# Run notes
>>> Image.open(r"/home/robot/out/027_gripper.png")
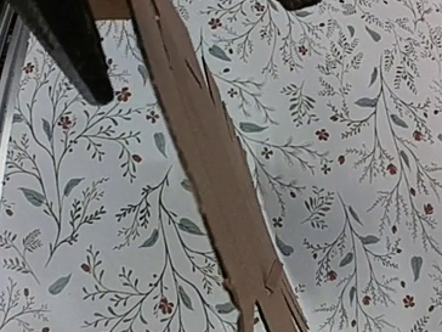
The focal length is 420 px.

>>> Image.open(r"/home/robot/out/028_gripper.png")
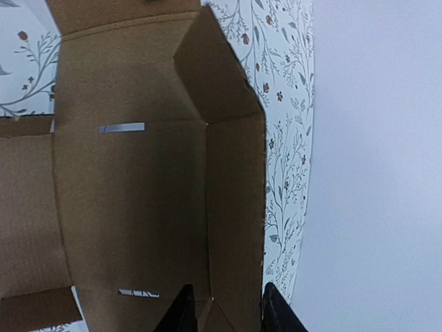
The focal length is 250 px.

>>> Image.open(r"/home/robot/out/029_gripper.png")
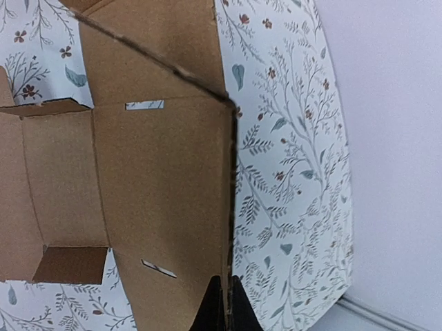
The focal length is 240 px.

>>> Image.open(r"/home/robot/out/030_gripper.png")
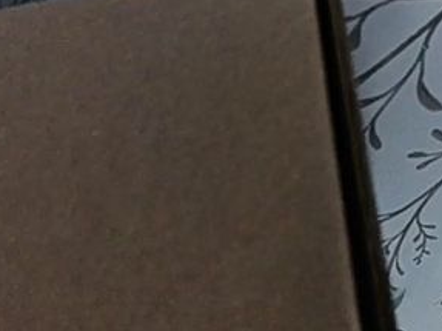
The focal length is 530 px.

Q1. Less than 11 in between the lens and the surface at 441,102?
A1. Yes

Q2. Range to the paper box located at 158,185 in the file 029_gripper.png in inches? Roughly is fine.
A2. I'd estimate 5 in.

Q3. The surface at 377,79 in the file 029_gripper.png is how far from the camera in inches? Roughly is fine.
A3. Looks like 12 in.

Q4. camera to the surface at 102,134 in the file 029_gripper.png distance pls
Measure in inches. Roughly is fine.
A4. 6 in.

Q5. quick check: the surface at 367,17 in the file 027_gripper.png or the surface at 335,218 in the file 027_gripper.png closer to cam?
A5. The closer one is the surface at 335,218 in the file 027_gripper.png.

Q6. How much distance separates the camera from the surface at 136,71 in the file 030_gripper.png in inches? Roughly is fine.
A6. Close to 3 in.

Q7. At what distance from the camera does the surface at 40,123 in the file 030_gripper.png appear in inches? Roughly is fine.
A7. It's 3 in away.

